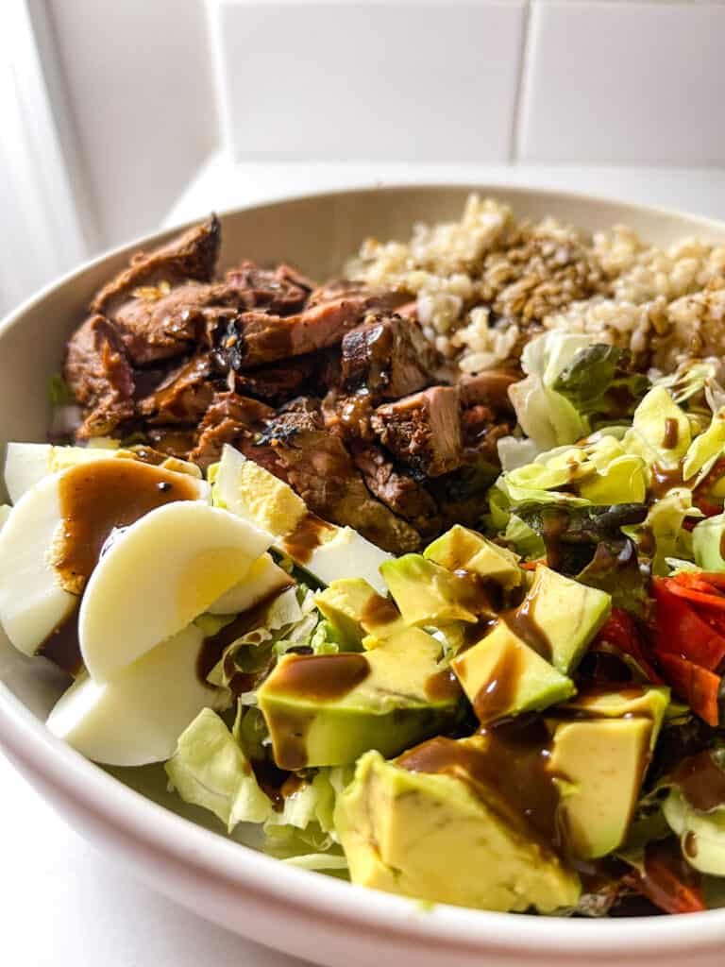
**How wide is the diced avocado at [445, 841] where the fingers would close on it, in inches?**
1.1 in.

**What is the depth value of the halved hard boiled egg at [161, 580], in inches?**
9.5 in.

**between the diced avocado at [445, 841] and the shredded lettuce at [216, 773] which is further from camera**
The shredded lettuce.

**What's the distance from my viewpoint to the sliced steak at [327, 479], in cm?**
28.7 cm.

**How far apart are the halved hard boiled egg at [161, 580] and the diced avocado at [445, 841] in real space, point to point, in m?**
0.075 m.

